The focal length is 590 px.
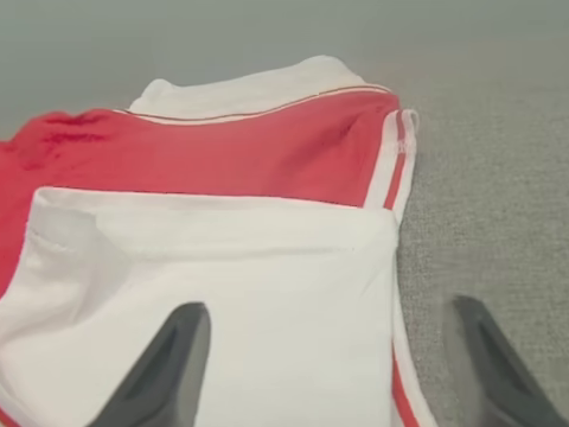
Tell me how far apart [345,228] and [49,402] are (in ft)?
0.35

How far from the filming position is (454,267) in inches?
7.20

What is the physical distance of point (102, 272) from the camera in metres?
0.19

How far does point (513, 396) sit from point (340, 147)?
17.5cm

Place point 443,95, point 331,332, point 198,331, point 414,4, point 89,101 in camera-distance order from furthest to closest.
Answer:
point 89,101 → point 414,4 → point 443,95 → point 331,332 → point 198,331

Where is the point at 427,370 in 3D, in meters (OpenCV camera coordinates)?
(0.039, 0.043, 0.156)

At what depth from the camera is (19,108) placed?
0.72m

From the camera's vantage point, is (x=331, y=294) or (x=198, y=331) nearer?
(x=198, y=331)

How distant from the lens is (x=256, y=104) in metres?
0.31

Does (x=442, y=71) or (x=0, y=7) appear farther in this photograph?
(x=0, y=7)

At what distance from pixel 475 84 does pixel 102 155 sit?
0.621 ft

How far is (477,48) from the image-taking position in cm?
31.9

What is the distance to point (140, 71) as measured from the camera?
668 mm

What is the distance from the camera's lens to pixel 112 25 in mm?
636

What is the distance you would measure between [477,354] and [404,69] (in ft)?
0.82

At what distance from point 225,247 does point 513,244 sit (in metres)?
0.10

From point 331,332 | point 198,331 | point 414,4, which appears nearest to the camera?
point 198,331

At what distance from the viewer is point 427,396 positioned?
0.494ft

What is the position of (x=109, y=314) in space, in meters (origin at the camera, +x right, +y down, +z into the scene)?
(-0.056, 0.033, 0.189)

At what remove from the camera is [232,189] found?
0.768ft

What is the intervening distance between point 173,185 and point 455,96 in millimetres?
138

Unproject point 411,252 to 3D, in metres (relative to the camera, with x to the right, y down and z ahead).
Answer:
(0.043, 0.013, 0.194)
